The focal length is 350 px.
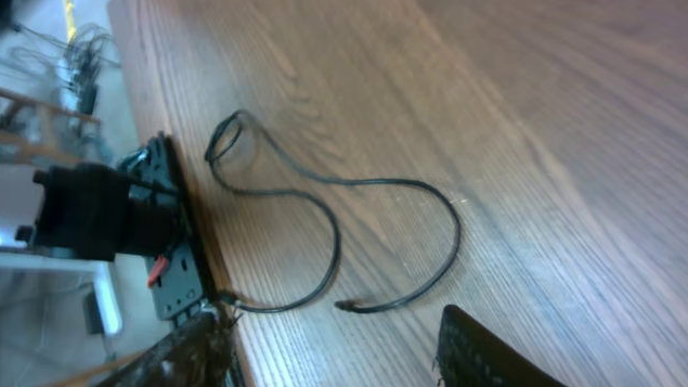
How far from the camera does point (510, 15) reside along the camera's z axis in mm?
357

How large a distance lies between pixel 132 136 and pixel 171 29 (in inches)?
64.76

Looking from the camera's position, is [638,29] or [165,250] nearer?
[638,29]

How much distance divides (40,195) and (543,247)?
0.415 meters

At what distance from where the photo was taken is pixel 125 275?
63.62 inches

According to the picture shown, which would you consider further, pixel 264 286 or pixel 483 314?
pixel 264 286

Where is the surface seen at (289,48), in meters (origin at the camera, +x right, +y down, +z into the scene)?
(-0.072, -0.192, 0.463)

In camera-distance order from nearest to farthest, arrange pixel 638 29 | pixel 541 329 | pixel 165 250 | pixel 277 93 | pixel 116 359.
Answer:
pixel 541 329 → pixel 638 29 → pixel 165 250 → pixel 277 93 → pixel 116 359

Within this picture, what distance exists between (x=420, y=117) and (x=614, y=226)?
0.192 metres

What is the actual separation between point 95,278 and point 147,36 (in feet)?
4.965

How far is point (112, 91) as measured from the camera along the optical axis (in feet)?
7.120

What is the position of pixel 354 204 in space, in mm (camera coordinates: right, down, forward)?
(11, 11, 369)

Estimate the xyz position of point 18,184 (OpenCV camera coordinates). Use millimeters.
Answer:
(-255, -7, 270)

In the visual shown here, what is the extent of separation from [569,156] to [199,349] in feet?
1.082

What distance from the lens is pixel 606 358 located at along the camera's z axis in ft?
0.854

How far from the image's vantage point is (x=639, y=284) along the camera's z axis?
10.38 inches

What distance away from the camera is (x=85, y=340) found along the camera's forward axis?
1.597 metres

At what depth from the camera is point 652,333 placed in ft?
0.834

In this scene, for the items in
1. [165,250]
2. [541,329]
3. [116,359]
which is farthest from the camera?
[116,359]

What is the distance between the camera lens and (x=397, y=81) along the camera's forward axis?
38.7cm

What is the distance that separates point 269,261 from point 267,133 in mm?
159

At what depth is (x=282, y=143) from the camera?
16.79 inches
